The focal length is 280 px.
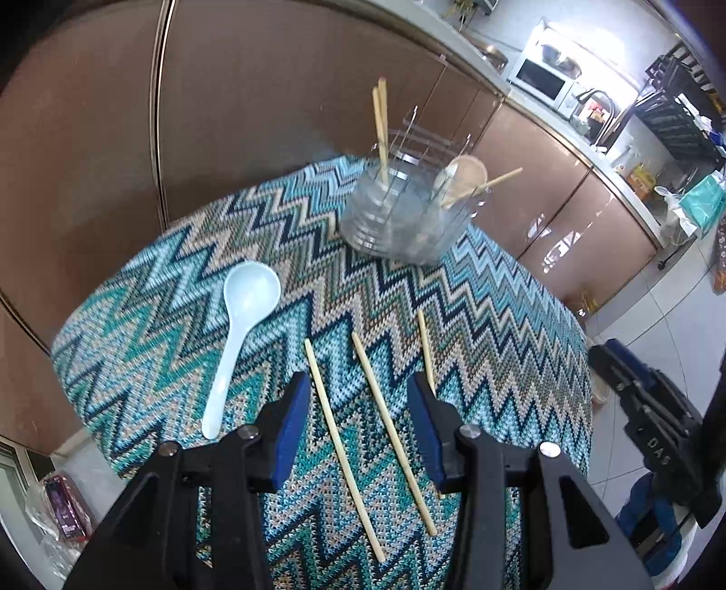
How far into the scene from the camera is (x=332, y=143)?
1.397 ft

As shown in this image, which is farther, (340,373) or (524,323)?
(524,323)

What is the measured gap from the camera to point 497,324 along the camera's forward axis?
337 millimetres

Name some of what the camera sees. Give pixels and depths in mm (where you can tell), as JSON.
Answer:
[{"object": "zigzag-cloth table", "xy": [522, 326], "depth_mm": 354}, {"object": "clear utensil holder", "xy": [402, 217]}, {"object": "bag", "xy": [63, 503]}, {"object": "white spoon", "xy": [238, 330], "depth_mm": 212}]

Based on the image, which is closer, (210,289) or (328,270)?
(210,289)

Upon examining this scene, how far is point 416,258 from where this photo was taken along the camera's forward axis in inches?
13.15

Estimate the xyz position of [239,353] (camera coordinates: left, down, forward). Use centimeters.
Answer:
(9.6, 3.9, 20.7)

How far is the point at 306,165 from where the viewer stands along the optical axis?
0.425 meters

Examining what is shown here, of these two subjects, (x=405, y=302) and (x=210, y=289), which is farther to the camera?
(x=405, y=302)

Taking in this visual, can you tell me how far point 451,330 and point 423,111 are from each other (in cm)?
53.6

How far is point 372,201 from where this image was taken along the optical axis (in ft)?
0.886

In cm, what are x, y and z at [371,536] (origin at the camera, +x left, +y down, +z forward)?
(-0.9, 16.7, 15.0)

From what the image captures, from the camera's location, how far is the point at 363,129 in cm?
45.1

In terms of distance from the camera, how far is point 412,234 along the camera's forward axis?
0.302 meters

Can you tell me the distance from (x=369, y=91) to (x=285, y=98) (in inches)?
6.81

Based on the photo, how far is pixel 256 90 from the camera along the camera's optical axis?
0.242 metres

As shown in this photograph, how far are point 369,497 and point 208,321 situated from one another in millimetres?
192

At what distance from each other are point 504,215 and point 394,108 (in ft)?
2.705
